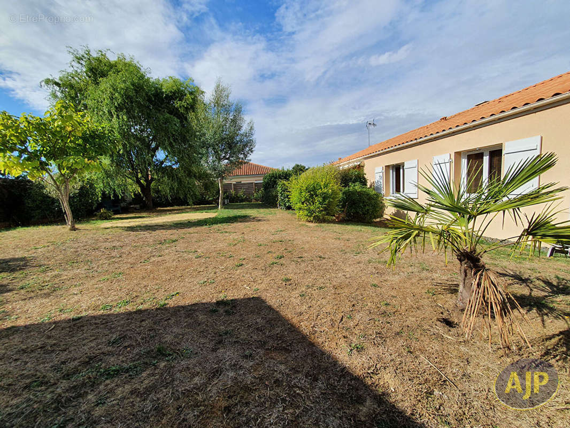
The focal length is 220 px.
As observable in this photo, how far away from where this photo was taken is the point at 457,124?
7.11 metres

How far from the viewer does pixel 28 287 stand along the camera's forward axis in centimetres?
365

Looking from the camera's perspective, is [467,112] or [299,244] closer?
[299,244]

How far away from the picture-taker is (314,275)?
4.05 metres

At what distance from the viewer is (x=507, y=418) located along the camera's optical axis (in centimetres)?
151

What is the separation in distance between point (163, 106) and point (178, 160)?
416 centimetres

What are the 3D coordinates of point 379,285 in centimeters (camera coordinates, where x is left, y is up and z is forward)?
(-153, -115, 359)

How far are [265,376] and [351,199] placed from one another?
923cm

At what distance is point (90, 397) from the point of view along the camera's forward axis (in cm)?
164

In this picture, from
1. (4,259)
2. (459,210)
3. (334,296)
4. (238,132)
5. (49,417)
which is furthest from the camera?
(238,132)

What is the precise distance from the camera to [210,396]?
65.8 inches

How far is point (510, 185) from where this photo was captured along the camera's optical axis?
2.36 meters

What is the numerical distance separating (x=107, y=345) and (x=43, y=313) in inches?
57.6

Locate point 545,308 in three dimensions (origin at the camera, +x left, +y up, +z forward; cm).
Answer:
(-322, -117, 275)

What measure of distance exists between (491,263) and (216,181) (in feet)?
63.4

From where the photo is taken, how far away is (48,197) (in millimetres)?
10727

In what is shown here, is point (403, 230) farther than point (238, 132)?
No

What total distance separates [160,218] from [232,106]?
29.5ft

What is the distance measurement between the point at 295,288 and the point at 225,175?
14264 millimetres

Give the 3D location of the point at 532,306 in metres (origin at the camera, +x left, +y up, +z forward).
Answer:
(-3.14, -1.17, 2.81)

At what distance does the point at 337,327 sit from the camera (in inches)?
100

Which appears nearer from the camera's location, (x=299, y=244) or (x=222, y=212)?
(x=299, y=244)

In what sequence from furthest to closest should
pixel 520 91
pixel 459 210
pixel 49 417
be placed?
pixel 520 91 > pixel 459 210 > pixel 49 417
